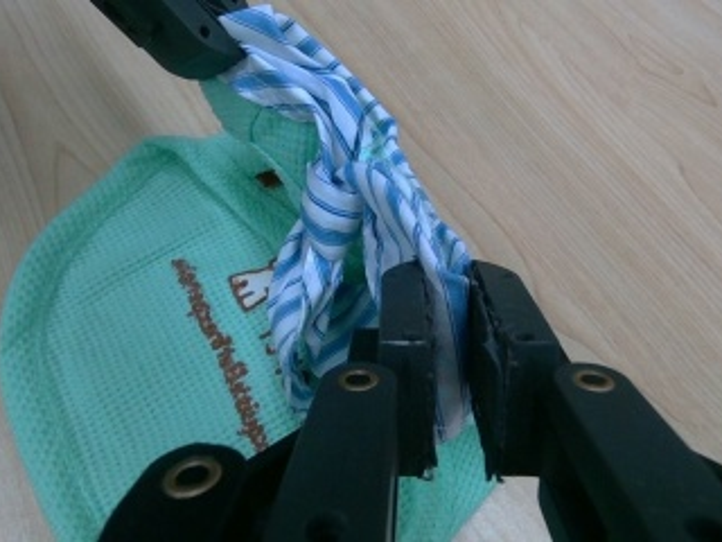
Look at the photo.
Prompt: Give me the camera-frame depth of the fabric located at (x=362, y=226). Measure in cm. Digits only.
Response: 11

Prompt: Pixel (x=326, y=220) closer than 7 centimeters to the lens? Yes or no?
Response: No

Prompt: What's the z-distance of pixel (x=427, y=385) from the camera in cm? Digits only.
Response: 7

